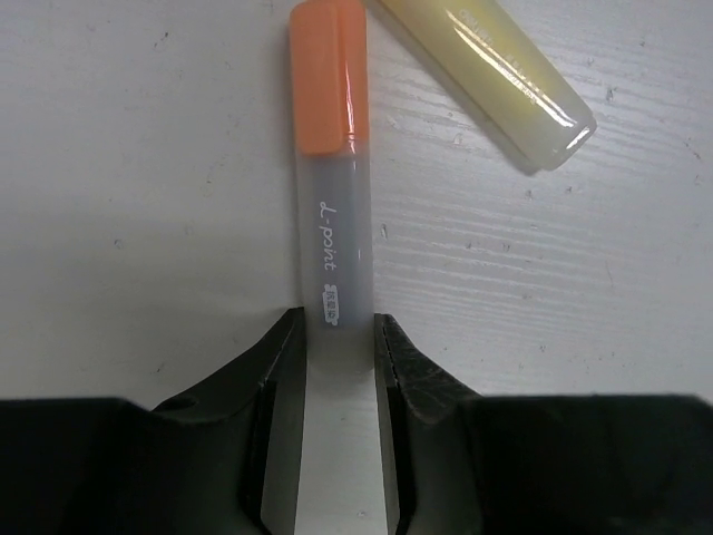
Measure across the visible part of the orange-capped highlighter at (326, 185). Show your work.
Real size: about 2.3 cm
Opposite edges: (297, 186), (369, 184)
Size in pixels = sqrt((369 - 297)^2 + (186 - 184)^2) = 72 px
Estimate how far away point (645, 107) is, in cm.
14.8
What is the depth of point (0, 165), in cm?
13.9
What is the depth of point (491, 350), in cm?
15.9
